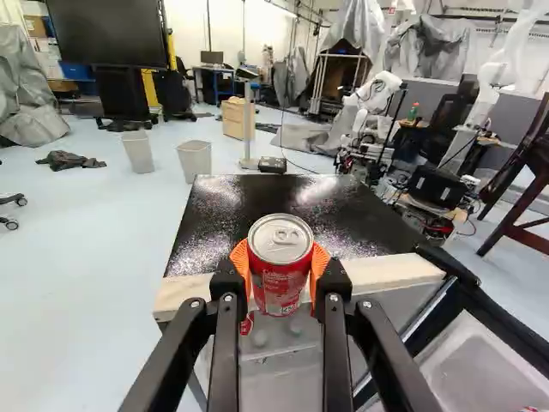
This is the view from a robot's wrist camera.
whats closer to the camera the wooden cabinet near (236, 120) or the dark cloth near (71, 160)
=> The dark cloth is closest.
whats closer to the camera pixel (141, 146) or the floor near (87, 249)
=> The floor near (87, 249) is closest.
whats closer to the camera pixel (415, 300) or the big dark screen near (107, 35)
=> Pixel (415, 300) is closest.
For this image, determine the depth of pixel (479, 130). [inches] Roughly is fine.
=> I'd estimate 54 inches.
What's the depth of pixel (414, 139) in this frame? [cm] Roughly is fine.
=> Close to 249 centimetres.
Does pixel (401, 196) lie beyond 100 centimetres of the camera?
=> Yes
